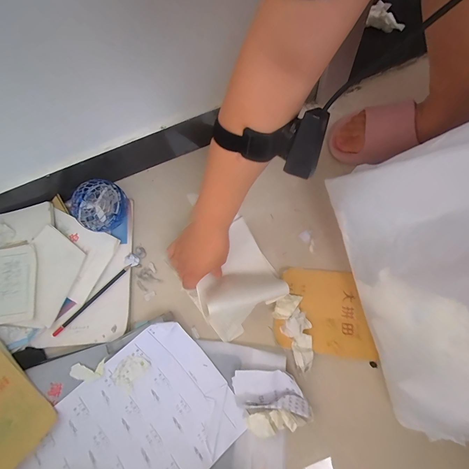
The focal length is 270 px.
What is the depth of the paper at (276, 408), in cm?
39.4
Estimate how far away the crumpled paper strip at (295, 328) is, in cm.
42.3
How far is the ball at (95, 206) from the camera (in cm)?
49.0
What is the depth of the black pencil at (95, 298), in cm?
48.0
